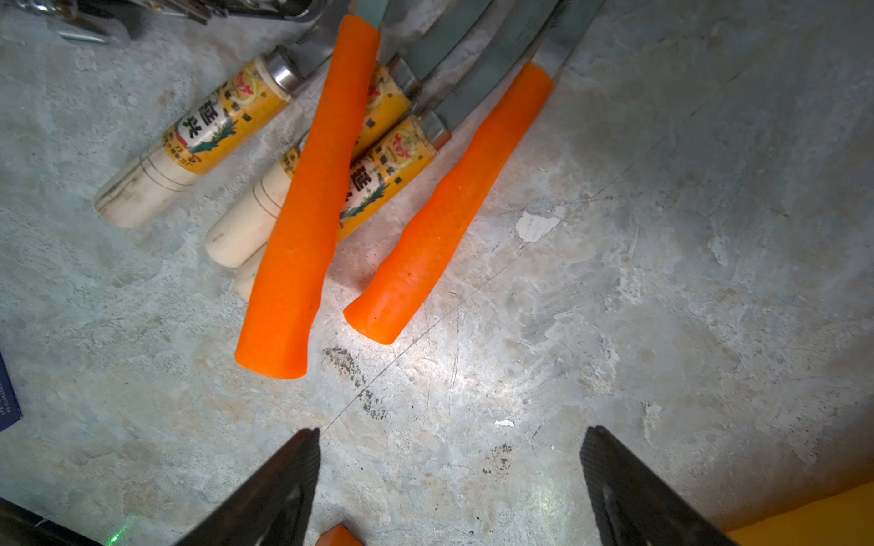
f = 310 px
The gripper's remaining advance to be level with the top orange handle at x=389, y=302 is 6.9 cm.
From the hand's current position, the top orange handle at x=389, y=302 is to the left.
